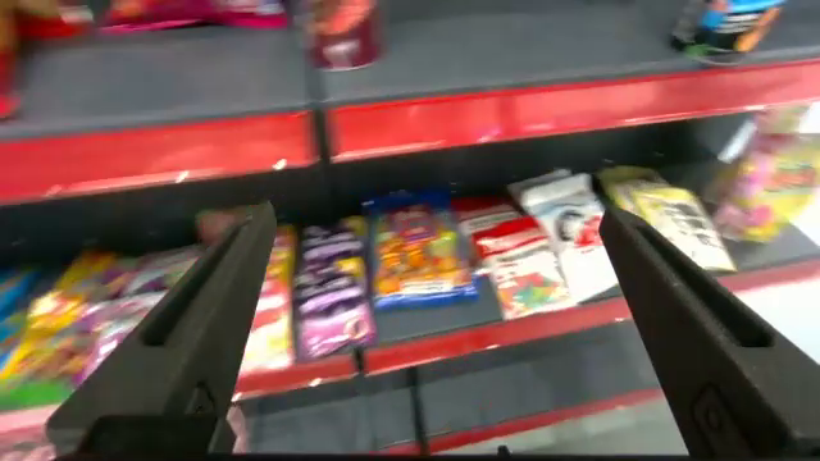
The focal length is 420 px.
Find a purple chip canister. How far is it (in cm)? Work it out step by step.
Position in the image: (342, 31)
Edges: (309, 35), (378, 35)
Size in pixels = 378 − 309 = 69 px
Real size ≈ 5.7 cm
Depth = focal length × real size / size in pixels = 420 × 5.7 / 69 = 34.7 cm
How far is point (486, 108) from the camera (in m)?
0.329
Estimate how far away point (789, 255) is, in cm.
78.2
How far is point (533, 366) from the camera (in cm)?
103.5
